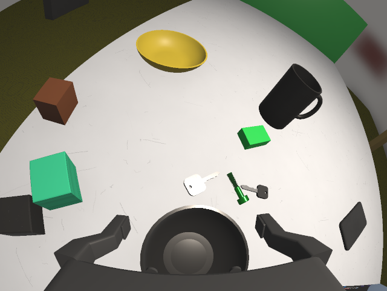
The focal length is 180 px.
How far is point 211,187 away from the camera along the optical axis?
0.763ft

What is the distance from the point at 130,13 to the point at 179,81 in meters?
2.468

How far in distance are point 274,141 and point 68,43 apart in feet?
6.673

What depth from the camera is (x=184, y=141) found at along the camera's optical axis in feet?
0.835

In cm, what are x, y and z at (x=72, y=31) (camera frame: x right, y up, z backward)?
(-134.7, 126.6, -145.9)

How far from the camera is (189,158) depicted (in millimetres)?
244

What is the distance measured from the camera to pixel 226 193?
234mm

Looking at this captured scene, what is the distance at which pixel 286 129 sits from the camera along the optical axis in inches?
13.42

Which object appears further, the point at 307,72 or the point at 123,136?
the point at 307,72

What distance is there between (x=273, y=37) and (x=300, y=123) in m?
0.491

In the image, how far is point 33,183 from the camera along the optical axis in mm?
127

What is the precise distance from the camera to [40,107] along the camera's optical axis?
0.588 feet

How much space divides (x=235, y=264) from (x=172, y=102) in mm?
241

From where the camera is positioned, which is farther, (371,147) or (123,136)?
(371,147)

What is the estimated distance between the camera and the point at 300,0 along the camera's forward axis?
0.722m

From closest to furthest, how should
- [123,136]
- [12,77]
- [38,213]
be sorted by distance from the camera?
[38,213] → [123,136] → [12,77]

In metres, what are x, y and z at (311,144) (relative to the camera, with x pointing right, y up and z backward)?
(0.262, 0.002, -0.348)

